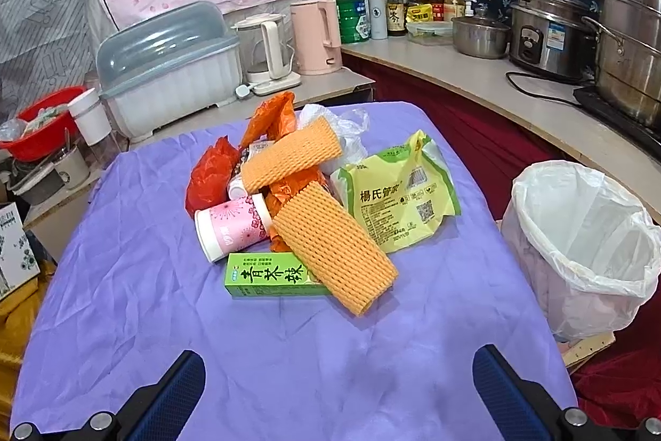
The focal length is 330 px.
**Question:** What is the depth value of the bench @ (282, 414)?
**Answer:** 0.255 m

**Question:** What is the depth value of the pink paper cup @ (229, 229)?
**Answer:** 0.351 m

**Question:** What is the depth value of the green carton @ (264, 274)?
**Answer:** 0.323 m

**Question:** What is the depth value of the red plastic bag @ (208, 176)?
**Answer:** 0.387 m

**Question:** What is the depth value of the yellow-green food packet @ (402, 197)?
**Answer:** 0.369 m

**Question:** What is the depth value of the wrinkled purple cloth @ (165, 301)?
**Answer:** 0.341 m

